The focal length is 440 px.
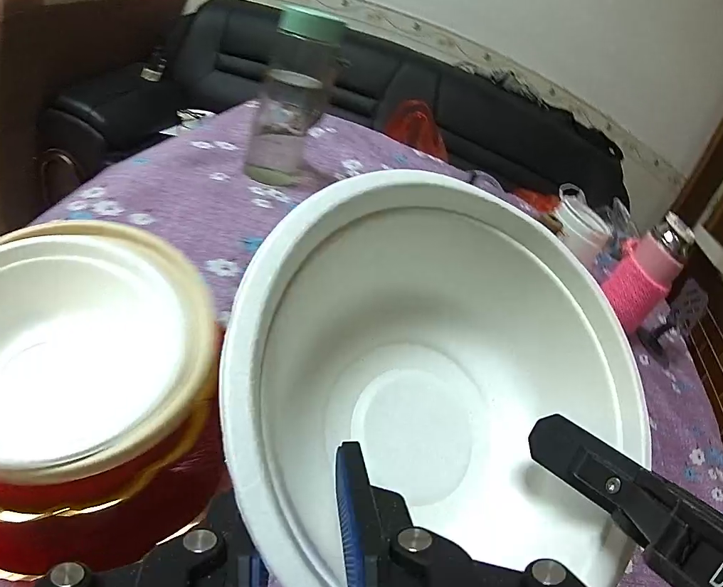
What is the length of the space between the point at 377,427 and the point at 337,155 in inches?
21.25

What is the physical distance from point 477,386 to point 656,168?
2.047 meters

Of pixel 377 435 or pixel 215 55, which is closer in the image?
pixel 377 435

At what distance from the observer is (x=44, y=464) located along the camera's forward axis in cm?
10.8

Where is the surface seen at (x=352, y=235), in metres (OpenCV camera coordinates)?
(-0.002, -0.017, 0.130)

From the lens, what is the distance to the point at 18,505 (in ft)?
0.363

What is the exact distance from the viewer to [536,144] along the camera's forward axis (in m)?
1.465

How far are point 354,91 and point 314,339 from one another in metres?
1.515

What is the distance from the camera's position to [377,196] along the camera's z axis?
5.04 inches

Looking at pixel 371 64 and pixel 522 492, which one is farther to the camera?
pixel 371 64

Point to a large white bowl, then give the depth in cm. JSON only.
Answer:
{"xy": [415, 374], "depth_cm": 15.8}

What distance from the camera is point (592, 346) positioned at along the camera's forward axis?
0.501 feet

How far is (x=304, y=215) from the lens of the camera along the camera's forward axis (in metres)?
0.112

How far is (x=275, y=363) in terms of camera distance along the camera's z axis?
0.108m

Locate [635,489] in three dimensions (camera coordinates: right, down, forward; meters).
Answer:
(0.084, 0.055, 0.103)

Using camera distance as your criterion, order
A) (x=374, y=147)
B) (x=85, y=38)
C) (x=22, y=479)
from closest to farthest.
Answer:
(x=22, y=479) → (x=374, y=147) → (x=85, y=38)

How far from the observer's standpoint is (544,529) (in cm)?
13.1

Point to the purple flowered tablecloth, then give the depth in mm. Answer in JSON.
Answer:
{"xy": [166, 203], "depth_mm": 387}

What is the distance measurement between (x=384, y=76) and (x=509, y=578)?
5.192 feet
